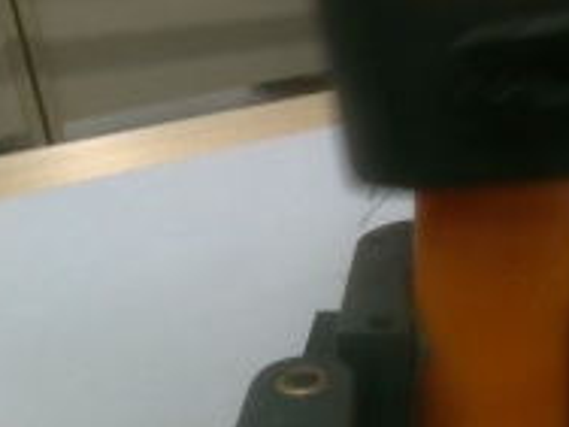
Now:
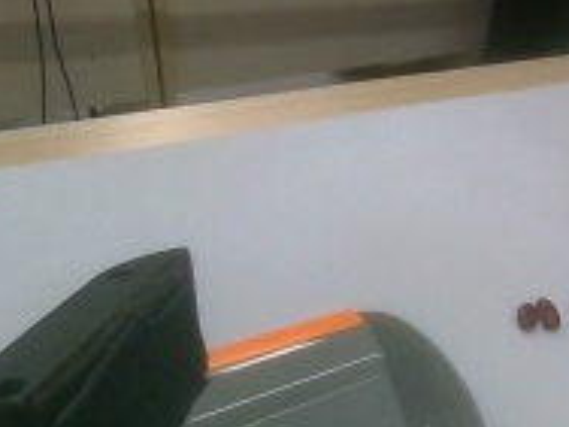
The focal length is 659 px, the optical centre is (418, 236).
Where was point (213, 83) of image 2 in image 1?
[103, 109]
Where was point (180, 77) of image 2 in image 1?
[64, 105]
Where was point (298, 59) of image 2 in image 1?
[195, 78]
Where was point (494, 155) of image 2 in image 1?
[257, 223]
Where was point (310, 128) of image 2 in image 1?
[31, 203]
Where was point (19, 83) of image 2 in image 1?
out of view
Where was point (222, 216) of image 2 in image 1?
out of view
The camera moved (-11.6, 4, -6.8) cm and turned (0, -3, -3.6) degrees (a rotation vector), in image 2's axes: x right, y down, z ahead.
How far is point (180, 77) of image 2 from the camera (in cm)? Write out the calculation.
Same point in image 1: (64, 105)
Lens distortion: small
Without the rotation = (64, 105) rotated by (0, 3, 3.6) degrees = (116, 88)
Disparity in x = 116 - 180 = -64 px
Pixels from centre = 116 - 418 = -302 px
Depth = (focal length · move right - pixels from centre · move ahead) / disparity = (659 · (-11.6) - (-302) · (-6.8)) / (-64) = (-7644.4 - 2053.6) / (-64) = -9698 / (-64) = 151.5 cm
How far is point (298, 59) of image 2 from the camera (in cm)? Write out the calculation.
Same point in image 1: (195, 78)
Lens distortion: small
Without the rotation = (195, 78) rotated by (0, 3, 3.6) degrees = (243, 68)
Disparity in x = 243 - 298 = -55 px
Pixels from centre = 243 - 418 = -175 px
Depth = (focal length · move right - pixels from centre · move ahead) / disparity = (659 · (-11.6) - (-175) · (-6.8)) / (-55) = (-7644.4 - 1190) / (-55) = -8834.4 / (-55) = 160.6 cm
